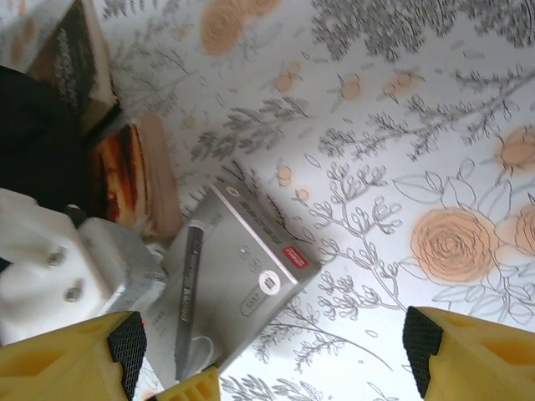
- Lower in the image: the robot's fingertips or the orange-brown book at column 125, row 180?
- the robot's fingertips
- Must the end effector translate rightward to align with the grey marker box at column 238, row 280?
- no
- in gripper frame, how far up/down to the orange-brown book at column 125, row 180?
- down 30 millimetres
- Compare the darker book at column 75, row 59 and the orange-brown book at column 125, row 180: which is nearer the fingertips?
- the orange-brown book
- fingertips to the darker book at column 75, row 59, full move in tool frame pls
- left 200 millimetres, up 62 millimetres, forward 296 millimetres
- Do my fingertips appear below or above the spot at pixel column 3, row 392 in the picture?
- above
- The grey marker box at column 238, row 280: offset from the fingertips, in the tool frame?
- left 20 millimetres, down 57 millimetres, forward 91 millimetres
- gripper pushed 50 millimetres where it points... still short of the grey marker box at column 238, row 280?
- yes
